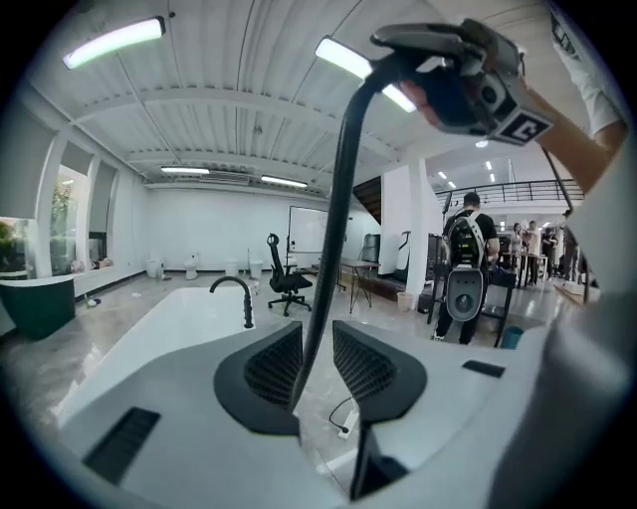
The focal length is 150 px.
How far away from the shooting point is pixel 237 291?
1350mm

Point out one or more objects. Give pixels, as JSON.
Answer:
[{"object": "black hose", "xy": [343, 199]}]

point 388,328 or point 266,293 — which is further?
point 266,293

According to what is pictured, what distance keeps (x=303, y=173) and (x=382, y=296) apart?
331.3 cm

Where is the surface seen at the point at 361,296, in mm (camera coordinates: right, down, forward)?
(858, 871, 2854)

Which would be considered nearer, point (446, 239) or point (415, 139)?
point (446, 239)

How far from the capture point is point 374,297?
2794 mm

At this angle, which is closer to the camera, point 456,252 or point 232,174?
point 456,252

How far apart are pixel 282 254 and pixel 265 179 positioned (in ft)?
7.34

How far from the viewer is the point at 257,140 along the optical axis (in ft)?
7.46

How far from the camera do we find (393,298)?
2572 millimetres

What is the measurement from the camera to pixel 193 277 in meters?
3.26

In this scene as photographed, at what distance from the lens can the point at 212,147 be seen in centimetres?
226.2

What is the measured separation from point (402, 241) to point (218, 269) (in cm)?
494.3

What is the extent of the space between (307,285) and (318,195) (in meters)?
3.76

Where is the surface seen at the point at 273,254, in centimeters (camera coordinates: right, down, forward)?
(-63.3, 1.4, 205.4)

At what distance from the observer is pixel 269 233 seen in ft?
15.06

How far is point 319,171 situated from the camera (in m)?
3.21
